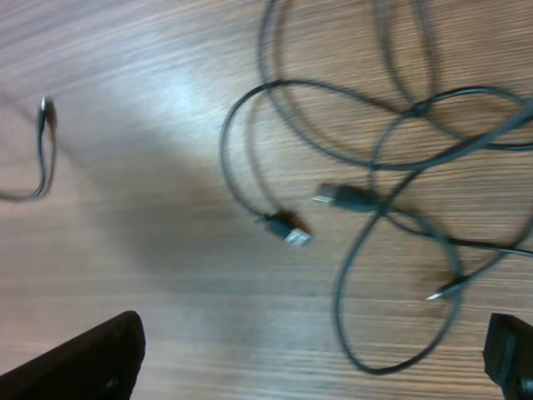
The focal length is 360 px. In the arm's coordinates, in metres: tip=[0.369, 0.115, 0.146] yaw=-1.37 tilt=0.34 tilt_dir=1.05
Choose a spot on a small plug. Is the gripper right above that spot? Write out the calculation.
Small plug: at (350, 198)
Going straight down, the gripper lands at: (382, 205)
Gap right in the image: about -0.022 m
Gap up in the image: about 0.004 m
Image right, in the arm's axes = (cos(yaw), sin(yaw)) = (cos(-1.37), sin(-1.37)) = (0.199, -0.980)
Image up, in the arm's axes = (-sin(yaw), cos(yaw)) = (0.980, 0.199)
Move = gap right * image right + gap up * image up = -0.022 * (0.199, -0.980) + 0.004 * (0.980, 0.199) = (0.000, 0.022) m
Target = tip + move = (0.369, 0.115) + (0.000, 0.022) = (0.369, 0.137) m
Length of the move = sqrt(0.000^2 + 0.022^2) = 0.022 m
Lined up (within 0.02 m)? 0.022 >= 0.02, so no
